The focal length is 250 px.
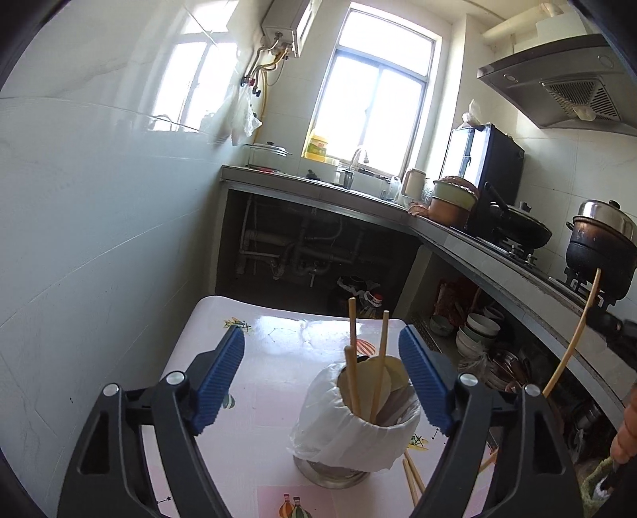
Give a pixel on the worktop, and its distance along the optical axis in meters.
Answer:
(279,331), 0.536 meters

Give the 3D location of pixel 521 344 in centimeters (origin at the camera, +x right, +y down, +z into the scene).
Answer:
(92.7, 34.6, 79.3)

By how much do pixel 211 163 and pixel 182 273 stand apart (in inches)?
17.97

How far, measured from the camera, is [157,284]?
0.658 m

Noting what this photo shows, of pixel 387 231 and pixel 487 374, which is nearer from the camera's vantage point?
pixel 487 374

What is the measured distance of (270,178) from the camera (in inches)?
41.24

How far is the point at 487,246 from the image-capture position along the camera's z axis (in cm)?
65.6

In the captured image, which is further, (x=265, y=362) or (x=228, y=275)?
(x=228, y=275)

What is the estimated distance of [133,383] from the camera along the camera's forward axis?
0.521 meters

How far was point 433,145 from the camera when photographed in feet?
4.743

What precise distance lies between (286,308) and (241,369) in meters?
1.106

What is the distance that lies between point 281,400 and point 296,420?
0.044 metres

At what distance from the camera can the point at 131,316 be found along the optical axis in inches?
20.48

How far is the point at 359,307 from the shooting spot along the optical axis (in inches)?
50.15

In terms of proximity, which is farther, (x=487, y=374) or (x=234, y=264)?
(x=234, y=264)

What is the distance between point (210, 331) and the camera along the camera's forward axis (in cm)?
46.4

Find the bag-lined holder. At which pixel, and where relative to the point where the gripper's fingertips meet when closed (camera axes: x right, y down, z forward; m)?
(358,430), offset (0.036, 0.111, 0.052)

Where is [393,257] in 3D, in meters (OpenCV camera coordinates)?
(0.508, -0.073, 1.600)

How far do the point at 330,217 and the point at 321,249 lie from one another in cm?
31.7
